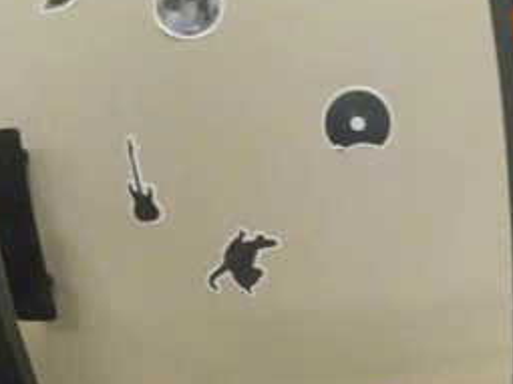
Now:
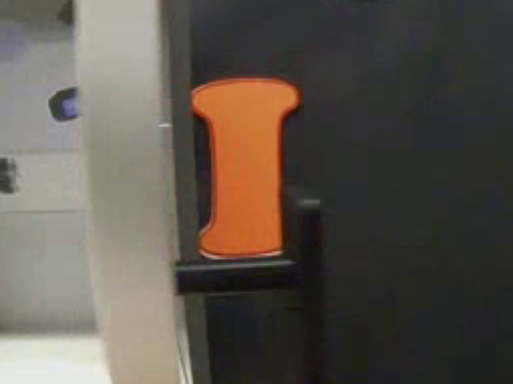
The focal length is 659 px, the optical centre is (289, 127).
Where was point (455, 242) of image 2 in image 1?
out of view
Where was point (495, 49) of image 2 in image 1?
out of view
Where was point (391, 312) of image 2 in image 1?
out of view
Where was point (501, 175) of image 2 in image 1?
out of view
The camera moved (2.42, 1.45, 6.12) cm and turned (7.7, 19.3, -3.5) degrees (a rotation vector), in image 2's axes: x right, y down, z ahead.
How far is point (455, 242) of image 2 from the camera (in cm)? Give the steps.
Same point in image 1: out of view, so can't triangulate
Estimated depth ≈ 95.5 cm
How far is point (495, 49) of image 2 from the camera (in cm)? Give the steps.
Same point in image 1: out of view, so can't triangulate
Estimated depth ≈ 98.4 cm
